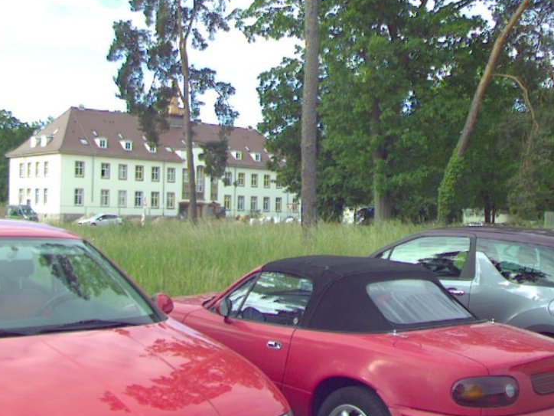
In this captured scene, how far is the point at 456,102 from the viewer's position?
45225 mm

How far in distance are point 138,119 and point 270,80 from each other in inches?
933

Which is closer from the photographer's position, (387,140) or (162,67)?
(387,140)

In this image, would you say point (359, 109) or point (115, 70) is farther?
point (115, 70)

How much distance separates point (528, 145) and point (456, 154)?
3.89 meters

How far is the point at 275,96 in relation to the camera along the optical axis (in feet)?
237

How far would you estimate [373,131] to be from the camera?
47.6 m

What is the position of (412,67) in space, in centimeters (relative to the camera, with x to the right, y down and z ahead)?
(824, -831, 4748)

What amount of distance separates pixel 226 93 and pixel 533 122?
22.9m

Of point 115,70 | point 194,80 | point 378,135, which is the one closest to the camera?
point 378,135

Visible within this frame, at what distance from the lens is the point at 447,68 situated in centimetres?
4660

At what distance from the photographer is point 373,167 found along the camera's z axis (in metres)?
46.5

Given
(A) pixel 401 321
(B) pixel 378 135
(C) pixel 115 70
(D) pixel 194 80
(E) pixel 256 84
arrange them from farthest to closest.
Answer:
(E) pixel 256 84 → (D) pixel 194 80 → (C) pixel 115 70 → (B) pixel 378 135 → (A) pixel 401 321

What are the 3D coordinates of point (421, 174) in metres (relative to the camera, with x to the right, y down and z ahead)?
(8.51, -1.90, 45.89)

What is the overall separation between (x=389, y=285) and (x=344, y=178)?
66558 millimetres

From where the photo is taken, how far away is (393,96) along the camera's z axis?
147 feet

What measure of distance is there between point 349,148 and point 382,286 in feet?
141

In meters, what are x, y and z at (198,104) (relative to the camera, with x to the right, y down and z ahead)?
(-6.10, -7.63, 58.10)

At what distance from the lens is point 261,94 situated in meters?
77.3

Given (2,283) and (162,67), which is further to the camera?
(162,67)

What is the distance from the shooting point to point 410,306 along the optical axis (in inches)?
209

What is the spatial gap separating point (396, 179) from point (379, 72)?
21.3 ft

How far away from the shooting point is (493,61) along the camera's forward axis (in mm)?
43708
